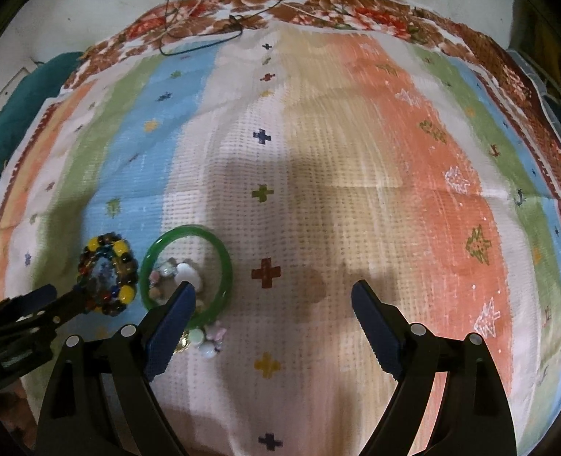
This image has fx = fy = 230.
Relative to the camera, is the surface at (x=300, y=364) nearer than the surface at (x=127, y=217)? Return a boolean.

true

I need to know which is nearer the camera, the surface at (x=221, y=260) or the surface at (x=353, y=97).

The surface at (x=221, y=260), I think.

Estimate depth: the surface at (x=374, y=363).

Looks like 0.115m.

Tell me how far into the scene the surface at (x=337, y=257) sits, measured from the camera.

Around 0.143m.

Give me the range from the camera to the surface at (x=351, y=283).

Its depth is about 0.137m.

